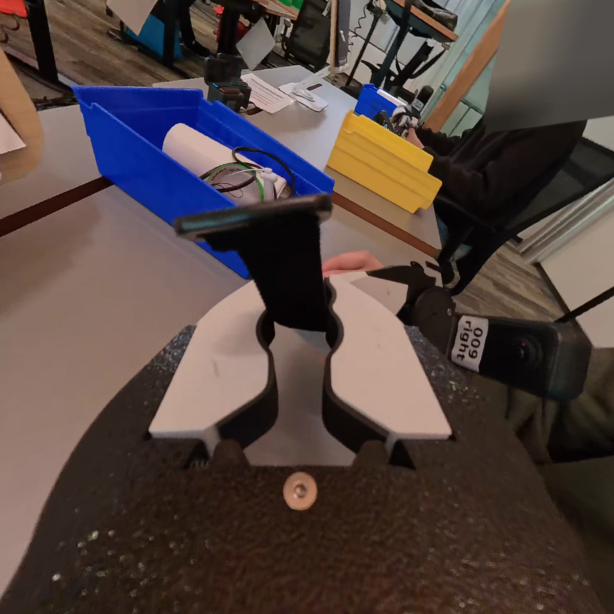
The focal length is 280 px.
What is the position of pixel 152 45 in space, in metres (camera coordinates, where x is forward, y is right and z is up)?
(2.525, -1.455, 2.463)

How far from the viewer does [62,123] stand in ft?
1.37

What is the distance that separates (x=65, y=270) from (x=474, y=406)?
1.207 ft

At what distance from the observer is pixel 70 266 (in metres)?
0.29

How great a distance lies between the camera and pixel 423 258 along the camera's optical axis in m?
0.64

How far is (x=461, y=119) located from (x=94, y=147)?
5.68 m

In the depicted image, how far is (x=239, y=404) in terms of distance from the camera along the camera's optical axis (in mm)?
68

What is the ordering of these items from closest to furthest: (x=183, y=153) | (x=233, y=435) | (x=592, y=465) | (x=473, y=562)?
1. (x=473, y=562)
2. (x=233, y=435)
3. (x=592, y=465)
4. (x=183, y=153)

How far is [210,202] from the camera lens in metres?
0.31

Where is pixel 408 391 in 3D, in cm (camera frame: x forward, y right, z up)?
(7.2, 2.6, -2.2)

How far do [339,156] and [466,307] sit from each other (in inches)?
73.19

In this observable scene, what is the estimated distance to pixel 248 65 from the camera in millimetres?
3362

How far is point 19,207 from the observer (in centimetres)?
30.4

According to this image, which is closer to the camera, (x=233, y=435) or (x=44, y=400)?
(x=233, y=435)

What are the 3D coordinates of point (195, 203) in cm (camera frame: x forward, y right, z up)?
(32.6, -13.4, 12.4)

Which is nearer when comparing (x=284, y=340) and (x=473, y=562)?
(x=473, y=562)

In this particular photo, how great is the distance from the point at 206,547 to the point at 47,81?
106.36 inches

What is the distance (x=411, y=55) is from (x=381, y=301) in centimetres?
526.1

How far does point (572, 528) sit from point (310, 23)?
187.36 inches

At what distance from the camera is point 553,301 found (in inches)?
114.00

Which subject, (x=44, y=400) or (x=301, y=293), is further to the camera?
(x=44, y=400)

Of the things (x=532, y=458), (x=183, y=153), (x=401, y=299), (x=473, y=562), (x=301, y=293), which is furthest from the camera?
(x=183, y=153)

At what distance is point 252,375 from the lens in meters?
0.08
